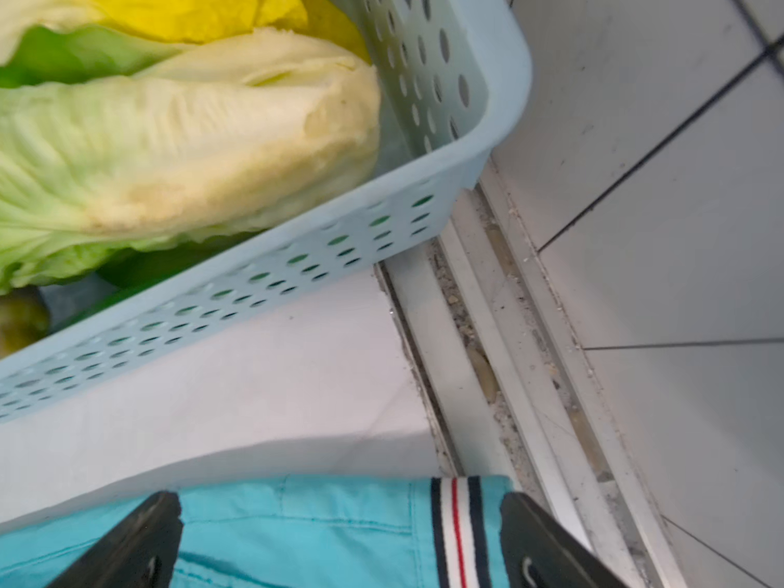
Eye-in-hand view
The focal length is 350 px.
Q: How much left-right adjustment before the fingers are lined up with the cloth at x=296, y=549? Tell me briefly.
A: Probably 21mm to the left.
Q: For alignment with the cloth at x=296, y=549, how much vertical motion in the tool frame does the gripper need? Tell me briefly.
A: You need 65mm down.
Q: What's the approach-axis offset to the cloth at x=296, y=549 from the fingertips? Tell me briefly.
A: Estimated 30mm.
